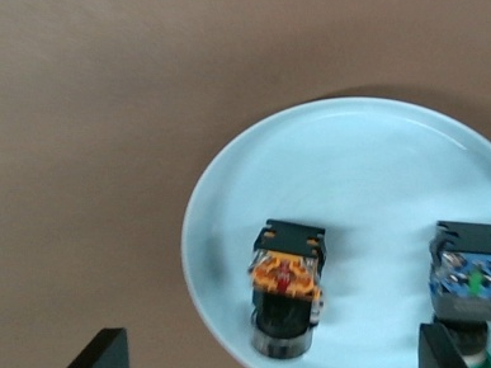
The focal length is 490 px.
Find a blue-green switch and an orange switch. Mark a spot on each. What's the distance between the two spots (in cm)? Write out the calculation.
Blue-green switch: pixel (473, 279), depth ~ 22.9 cm
Orange switch: pixel (284, 289), depth ~ 24.5 cm
Gap across the image ~ 8.9 cm
Depth gap = 24.5 - 22.9 = 1.6 cm
Total distance = sqrt(gap across the image**2 + depth gap**2) = sqrt(8.9**2 + 1.6**2) = 9.0 cm
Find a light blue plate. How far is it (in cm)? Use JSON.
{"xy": [369, 183], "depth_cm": 24.7}
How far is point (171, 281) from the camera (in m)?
0.292
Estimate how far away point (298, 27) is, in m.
0.225
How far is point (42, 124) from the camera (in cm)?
26.5
